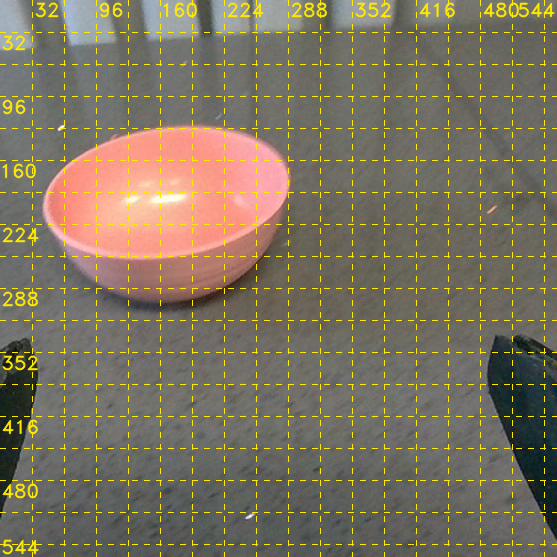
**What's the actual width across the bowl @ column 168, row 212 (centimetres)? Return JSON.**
{"answer_cm": 13}

